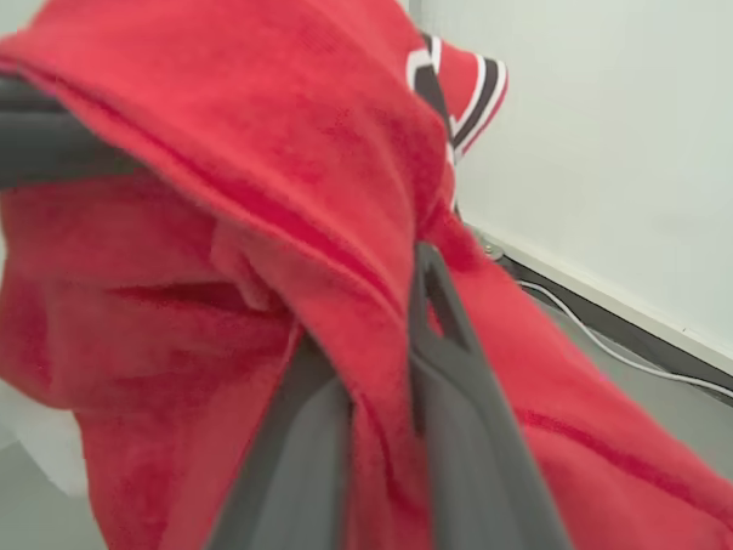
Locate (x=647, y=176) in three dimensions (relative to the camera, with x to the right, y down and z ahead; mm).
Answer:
(307, -107, 646)

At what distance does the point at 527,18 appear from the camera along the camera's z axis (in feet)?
2.231

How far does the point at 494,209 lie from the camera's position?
0.838 metres

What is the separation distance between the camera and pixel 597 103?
0.657 m

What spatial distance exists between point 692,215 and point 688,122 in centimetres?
10.0

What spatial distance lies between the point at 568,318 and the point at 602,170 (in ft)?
0.675

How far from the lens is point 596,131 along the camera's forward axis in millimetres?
671

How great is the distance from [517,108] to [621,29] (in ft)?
0.537

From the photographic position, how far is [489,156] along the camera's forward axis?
0.804m

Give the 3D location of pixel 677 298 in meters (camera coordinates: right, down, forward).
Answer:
(0.349, 0.025, 0.677)

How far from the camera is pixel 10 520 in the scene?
2.062 feet

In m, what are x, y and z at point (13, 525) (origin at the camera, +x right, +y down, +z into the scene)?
(-0.355, 0.252, 0.624)

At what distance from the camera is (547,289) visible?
0.816 m

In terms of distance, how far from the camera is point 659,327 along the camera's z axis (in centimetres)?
70.9

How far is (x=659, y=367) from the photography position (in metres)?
0.727
